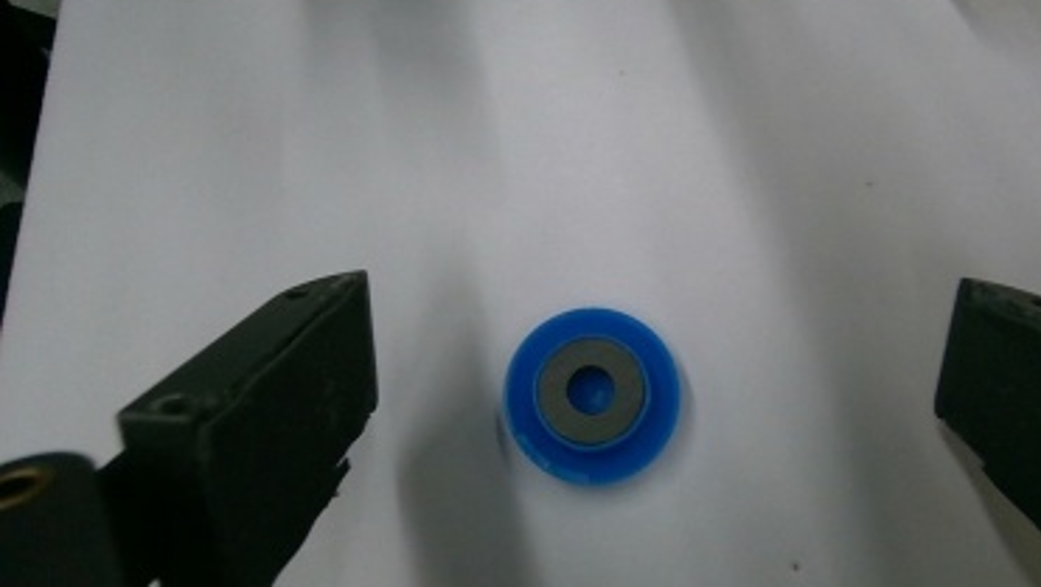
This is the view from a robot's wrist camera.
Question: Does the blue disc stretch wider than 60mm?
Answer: no

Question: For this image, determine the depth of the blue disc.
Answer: about 100mm

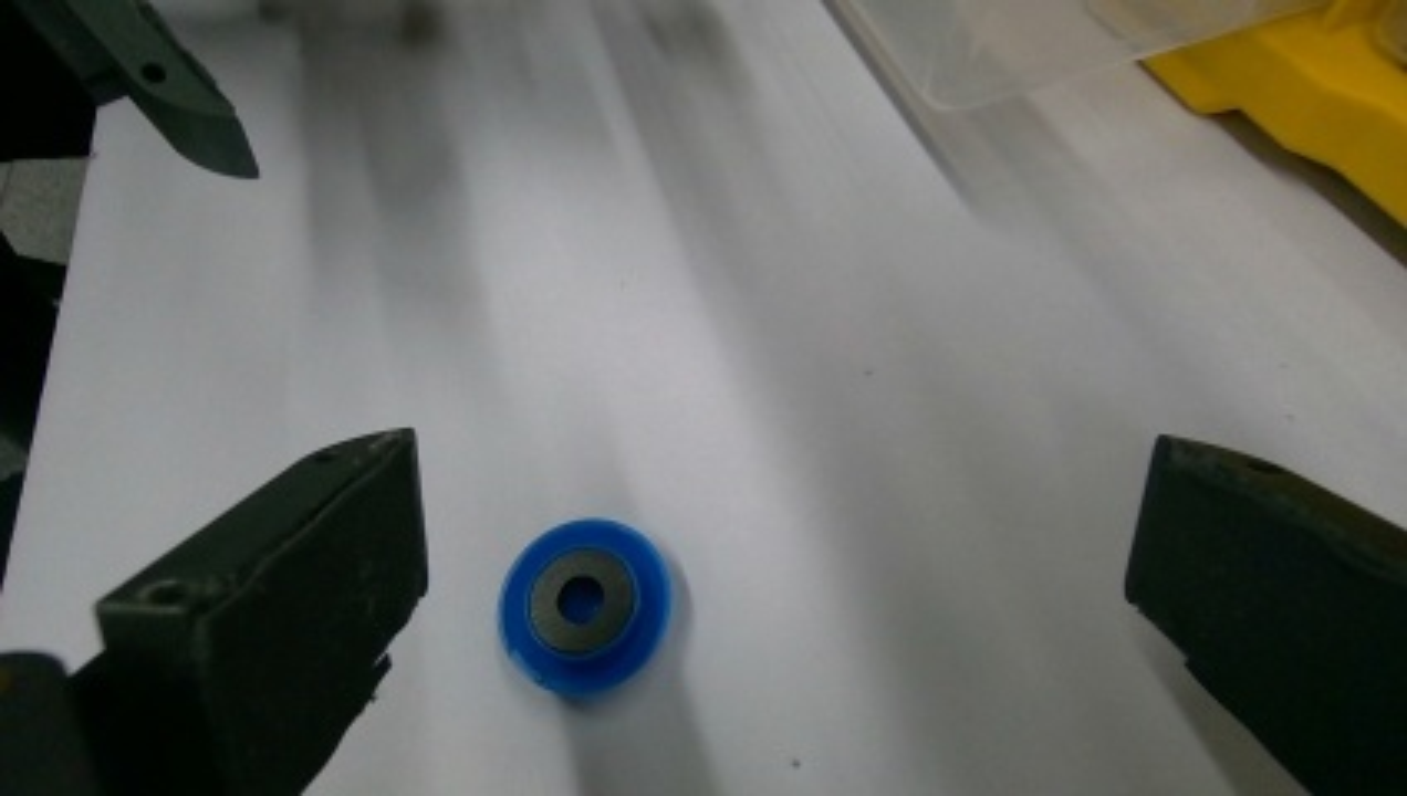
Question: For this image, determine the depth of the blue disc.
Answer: about 120mm

